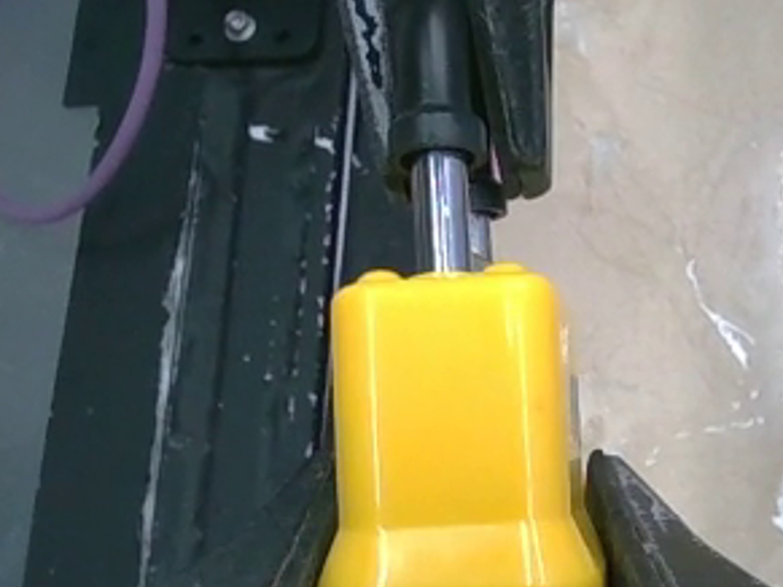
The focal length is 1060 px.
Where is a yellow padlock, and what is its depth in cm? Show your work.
Location: (458, 477)
Edges: (338, 454), (574, 443)
Apparent span = sqrt((574 - 338)**2 + (454 - 443)**2) = 236 px
Actual span ~ 2.3 cm
Distance = focal length * actual span / apparent span = 1060 * 2.3 / 236 = 10.3 cm
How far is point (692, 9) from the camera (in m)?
0.44
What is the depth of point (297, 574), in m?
0.10
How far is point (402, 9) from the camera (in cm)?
11.8
